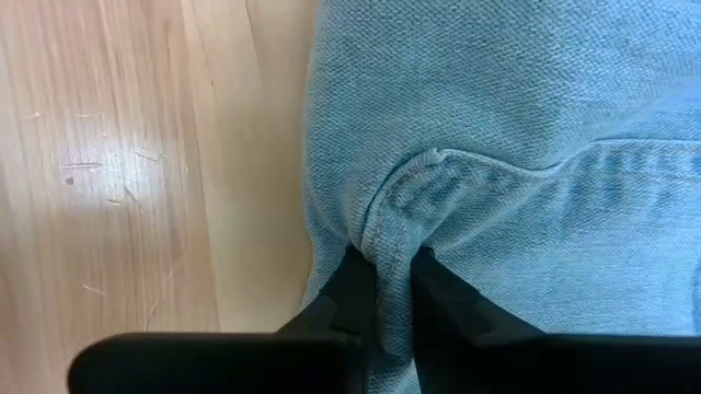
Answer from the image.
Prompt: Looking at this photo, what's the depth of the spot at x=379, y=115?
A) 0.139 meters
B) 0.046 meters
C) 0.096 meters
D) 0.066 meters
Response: C) 0.096 meters

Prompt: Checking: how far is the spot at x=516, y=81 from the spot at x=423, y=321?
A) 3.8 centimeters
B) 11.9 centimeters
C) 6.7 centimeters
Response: C) 6.7 centimeters

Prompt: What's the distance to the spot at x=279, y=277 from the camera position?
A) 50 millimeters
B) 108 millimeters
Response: B) 108 millimeters

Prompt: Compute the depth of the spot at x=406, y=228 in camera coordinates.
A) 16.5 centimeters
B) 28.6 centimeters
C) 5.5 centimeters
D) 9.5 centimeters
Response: D) 9.5 centimeters

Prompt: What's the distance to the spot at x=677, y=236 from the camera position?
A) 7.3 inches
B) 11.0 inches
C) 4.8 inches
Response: C) 4.8 inches

